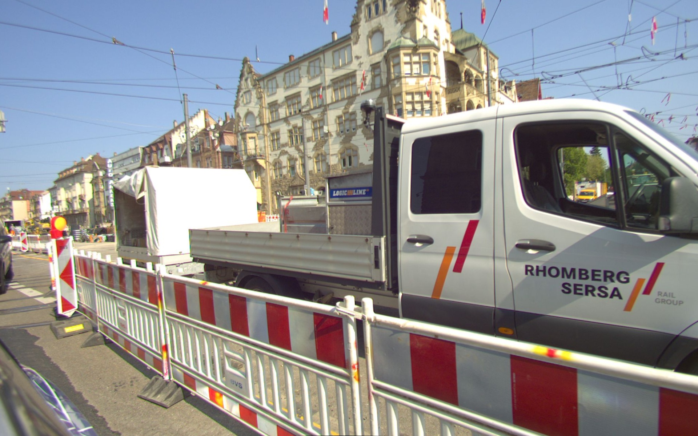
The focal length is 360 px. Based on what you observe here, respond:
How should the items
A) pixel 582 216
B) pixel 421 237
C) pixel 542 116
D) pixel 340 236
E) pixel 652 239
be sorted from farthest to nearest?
pixel 340 236
pixel 421 237
pixel 542 116
pixel 582 216
pixel 652 239

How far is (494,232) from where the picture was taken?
2.66 meters

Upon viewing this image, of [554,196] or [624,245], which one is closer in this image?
[624,245]

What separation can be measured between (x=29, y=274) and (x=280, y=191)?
463 inches

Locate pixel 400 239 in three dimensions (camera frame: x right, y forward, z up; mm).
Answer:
(524, 3343, -203)

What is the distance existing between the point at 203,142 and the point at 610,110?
60948 millimetres

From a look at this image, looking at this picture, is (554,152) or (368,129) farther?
(368,129)

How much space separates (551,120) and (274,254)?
2.94 meters

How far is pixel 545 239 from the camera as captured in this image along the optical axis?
97.2 inches

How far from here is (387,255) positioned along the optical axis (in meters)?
3.21

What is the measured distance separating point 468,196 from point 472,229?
0.25 m

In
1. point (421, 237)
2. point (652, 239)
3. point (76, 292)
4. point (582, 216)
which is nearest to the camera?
point (652, 239)

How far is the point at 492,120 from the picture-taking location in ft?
8.93

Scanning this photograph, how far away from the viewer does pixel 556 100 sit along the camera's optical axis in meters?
2.49

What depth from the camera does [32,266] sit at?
14.4m

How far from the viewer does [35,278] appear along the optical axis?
1074cm

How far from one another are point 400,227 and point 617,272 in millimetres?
1566

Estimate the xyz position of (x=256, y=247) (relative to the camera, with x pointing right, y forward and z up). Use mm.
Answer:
(-1041, 4328, -358)

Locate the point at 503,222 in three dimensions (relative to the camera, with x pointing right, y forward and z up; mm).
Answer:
(1164, 2636, -44)

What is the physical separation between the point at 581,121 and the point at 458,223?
106cm

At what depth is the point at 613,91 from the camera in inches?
88.9

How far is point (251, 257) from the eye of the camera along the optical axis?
4350 mm

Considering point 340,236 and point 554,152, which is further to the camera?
point 340,236
